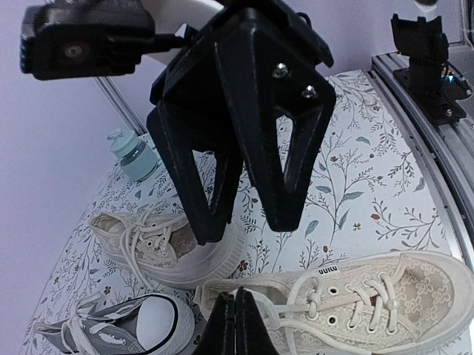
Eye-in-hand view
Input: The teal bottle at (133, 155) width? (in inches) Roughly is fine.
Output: Close to 3 inches.
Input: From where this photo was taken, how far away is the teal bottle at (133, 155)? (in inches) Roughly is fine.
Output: It's 20 inches away.
